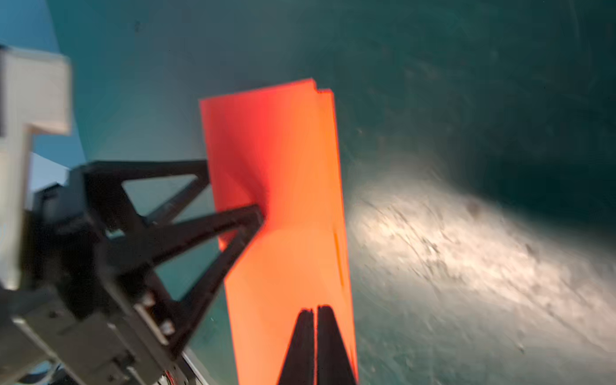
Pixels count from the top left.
Q1. From this vantage point, how far off is the spot at pixel (192, 355)? Measure in mm.
A1. 417

Q2. From this vantage point, how far off is the spot at pixel (410, 310)? Measure in mm.
A2. 143

Q3. From this vantage point, how far off is the spot at pixel (464, 319)? Measure in mm.
A3. 127

Q4. From this vantage point, how far off is the spot at pixel (343, 78)? Measure in mm.
A4. 128

Q5. From this vantage point, how far off is the spot at pixel (445, 321)? Measure in mm.
A5. 133

Q6. From this vantage point, how far off is the spot at pixel (391, 68)? Measure in mm.
A6. 113

Q7. From the camera, how far is the spot at pixel (491, 365)? Measure in mm.
A7. 125

Q8. How long would a straight line from the spot at pixel (445, 321) to the spot at pixel (343, 78) be? Measure in mm.
A8. 107

